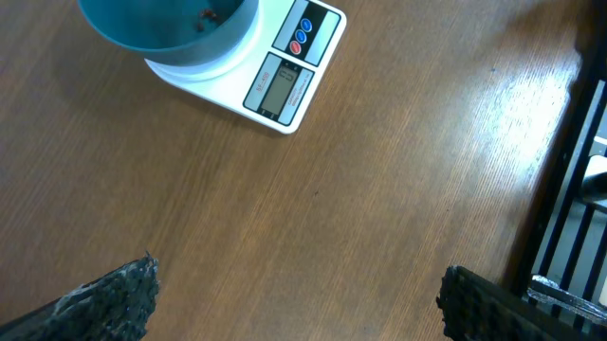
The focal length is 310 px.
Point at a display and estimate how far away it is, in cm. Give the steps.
Pixel: (285, 79)
Endpoints: (269, 111), (289, 69)
Span in the image = √((289 − 269)² + (111 − 69)²) = 47 px
Physical span ≈ 5.1 cm
Depth = focal length × physical span ÷ span in the image = 310 × 5.1 ÷ 47 = 33.6 cm
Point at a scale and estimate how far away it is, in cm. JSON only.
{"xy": [260, 80], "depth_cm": 33.0}
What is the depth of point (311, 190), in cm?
32.8
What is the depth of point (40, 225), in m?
0.344
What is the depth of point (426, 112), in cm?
33.3
